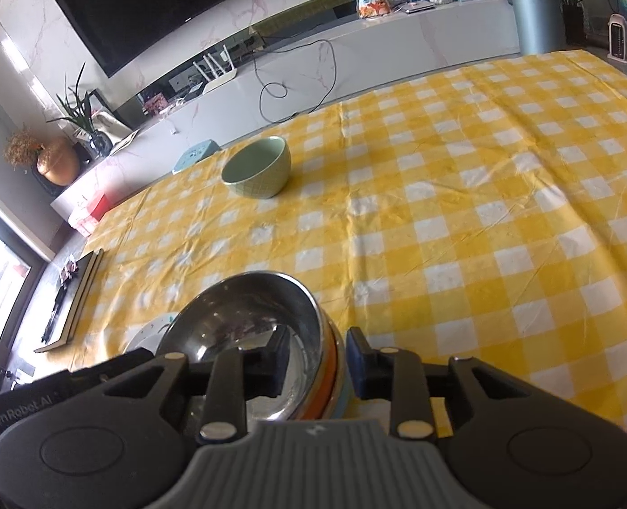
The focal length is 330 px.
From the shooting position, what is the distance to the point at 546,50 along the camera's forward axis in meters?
0.978

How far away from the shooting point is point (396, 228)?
0.316 metres

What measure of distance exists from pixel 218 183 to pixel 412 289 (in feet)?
1.247

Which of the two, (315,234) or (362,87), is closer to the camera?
(315,234)

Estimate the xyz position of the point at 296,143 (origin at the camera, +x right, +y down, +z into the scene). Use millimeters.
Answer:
(-27, -173, 502)

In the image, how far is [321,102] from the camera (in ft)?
4.856

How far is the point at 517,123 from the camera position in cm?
33.4

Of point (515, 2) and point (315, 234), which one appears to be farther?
point (515, 2)

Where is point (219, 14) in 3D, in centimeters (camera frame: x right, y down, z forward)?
(-47.9, -121.1, 132.7)

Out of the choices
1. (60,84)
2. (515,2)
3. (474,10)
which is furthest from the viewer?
(60,84)

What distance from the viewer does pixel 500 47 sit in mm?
1184

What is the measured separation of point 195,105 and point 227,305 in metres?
1.581

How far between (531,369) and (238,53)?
1789mm

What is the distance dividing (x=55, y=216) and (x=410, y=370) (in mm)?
2844

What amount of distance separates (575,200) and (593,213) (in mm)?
23

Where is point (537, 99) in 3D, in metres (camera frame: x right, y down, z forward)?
(0.309, -0.216, 0.351)

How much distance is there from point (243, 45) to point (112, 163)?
102.3 cm

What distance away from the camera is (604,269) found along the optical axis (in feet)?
0.636

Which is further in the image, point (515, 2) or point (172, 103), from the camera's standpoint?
point (172, 103)

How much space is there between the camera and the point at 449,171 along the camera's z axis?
33.3 cm

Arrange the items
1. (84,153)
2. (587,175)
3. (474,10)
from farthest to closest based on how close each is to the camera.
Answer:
1. (84,153)
2. (474,10)
3. (587,175)

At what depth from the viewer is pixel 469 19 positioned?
1.111 m

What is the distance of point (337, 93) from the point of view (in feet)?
4.741
